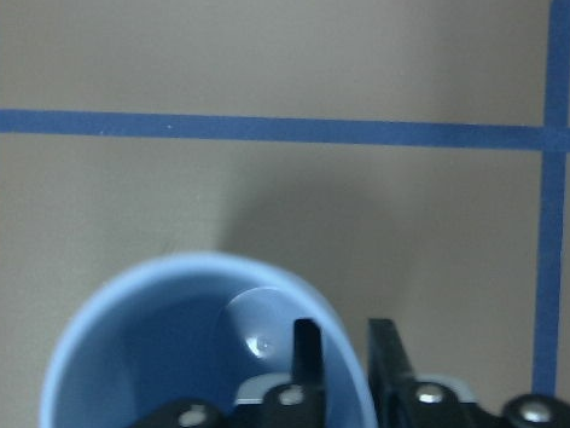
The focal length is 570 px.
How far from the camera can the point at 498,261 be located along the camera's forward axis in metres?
0.227

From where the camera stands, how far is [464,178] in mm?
227

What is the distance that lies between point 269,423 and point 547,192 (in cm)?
17.0

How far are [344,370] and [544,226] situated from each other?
0.127 m

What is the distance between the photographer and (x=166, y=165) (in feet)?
0.773

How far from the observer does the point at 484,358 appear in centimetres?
22.9

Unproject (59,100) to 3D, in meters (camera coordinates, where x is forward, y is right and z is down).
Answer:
(0.238, -0.093, -0.047)

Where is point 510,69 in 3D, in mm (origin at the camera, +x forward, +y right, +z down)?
(224, 90, -58)

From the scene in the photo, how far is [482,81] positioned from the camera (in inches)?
8.85

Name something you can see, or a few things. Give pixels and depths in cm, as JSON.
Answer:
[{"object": "cup", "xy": [138, 353], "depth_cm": 17.9}]

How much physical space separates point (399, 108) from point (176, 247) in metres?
0.108

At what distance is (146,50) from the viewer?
23.4 cm

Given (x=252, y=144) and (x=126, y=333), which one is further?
(x=252, y=144)

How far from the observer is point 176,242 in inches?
9.31

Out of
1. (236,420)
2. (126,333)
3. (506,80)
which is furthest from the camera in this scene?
(506,80)

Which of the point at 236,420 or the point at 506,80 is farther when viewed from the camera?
the point at 506,80

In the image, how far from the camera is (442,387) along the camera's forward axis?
4.47 inches

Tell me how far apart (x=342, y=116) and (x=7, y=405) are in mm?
187
